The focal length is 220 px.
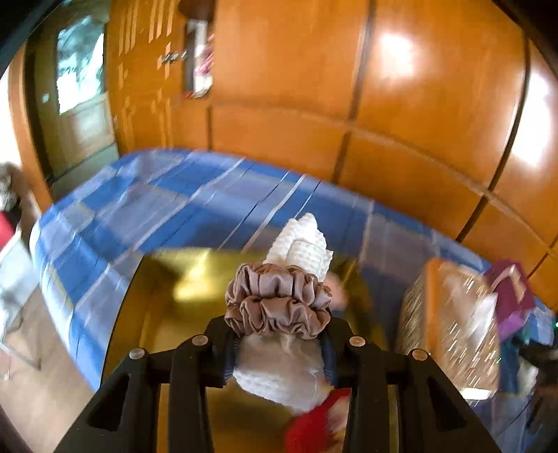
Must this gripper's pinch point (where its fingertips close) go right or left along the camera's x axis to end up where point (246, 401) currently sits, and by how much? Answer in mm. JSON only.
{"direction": "left", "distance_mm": 33}

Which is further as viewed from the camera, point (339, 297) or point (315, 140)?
point (315, 140)

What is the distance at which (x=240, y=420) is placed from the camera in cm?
16.2

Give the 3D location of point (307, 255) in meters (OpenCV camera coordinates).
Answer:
(0.016, 0.007, 0.113)

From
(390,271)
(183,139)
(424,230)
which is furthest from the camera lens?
(183,139)

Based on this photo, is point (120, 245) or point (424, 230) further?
point (424, 230)

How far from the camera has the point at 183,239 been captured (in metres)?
0.332

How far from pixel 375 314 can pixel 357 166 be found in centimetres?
36.9

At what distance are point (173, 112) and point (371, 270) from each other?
744 mm

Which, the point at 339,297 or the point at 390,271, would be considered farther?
the point at 390,271

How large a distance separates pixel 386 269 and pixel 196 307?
11.55 inches

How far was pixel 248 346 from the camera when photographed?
8.7 cm

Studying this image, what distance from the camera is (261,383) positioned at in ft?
0.271

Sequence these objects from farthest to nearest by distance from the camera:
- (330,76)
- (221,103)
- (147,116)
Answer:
(147,116)
(221,103)
(330,76)

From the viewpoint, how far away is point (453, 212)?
15.80 inches

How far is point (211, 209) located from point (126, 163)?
0.440 m

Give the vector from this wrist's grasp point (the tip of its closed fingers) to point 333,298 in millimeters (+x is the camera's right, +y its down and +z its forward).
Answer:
(65, 29, 105)

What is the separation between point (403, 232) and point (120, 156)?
2.053m

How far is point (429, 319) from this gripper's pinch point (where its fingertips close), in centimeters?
16.2

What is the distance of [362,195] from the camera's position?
47.8cm

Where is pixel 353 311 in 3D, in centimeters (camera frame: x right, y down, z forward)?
(9.9, 8.8, 25.6)

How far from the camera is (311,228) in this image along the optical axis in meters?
0.129

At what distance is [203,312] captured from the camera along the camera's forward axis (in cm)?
24.9

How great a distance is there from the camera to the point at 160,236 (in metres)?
0.333

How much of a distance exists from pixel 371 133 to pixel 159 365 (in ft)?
1.663

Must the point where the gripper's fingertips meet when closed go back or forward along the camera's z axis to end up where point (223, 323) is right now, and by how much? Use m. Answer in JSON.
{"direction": "back", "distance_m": 0.040}

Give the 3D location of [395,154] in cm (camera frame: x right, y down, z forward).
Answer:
(26.4, -19.9, 40.0)
